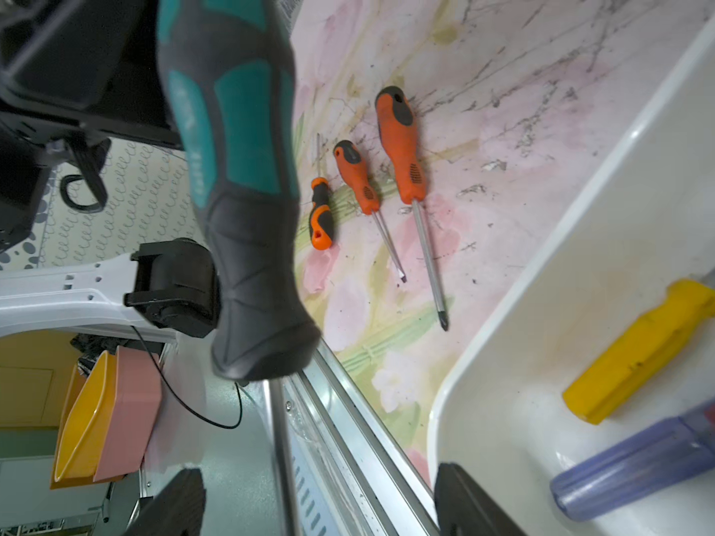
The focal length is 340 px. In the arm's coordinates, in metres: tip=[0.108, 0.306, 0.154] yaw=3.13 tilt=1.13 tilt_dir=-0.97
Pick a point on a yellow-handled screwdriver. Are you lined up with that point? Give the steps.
Yellow-handled screwdriver: at (661, 331)
Where the gripper would land if lowered straight down: (527, 462)
Gap right in the image ≈ 0.067 m
Gap up in the image ≈ 0.051 m
Image right, in the arm's axes = (cos(yaw), sin(yaw)) = (cos(3.13), sin(3.13)) = (-1.000, 0.012)
Image up, in the arm's axes = (-sin(yaw), cos(yaw)) = (-0.012, -1.000)
Move = gap right × image right + gap up × image up = 0.067 × (-1.000, 0.012) + 0.051 × (-0.012, -1.000) = (-0.068, -0.050) m
New position = tip + move = (0.108, 0.306) + (-0.068, -0.050) = (0.040, 0.256) m
Length of the move = √((-0.068)² + (-0.050)²) = 0.084 m
Lined up (within 0.02 m)? 0.084 ≥ 0.02, so no
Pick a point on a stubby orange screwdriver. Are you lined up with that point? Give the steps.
Stubby orange screwdriver: at (351, 165)
Where the gripper would land if lowered straight down: (527, 462)
Gap right in the image ≈ -0.096 m
Gap up in the image ≈ 0.234 m
Image right, in the arm's axes = (cos(yaw), sin(yaw)) = (cos(3.13), sin(3.13)) = (-1.000, 0.012)
Image up, in the arm's axes = (-sin(yaw), cos(yaw)) = (-0.012, -1.000)
Move = gap right × image right + gap up × image up = -0.096 × (-1.000, 0.012) + 0.234 × (-0.012, -1.000) = (0.093, -0.235) m
New position = tip + move = (0.108, 0.306) + (0.093, -0.235) = (0.201, 0.071) m
Length of the move = √(0.093² + (-0.235)²) = 0.253 m
Lined up (within 0.02 m)? 0.253 ≥ 0.02, so no
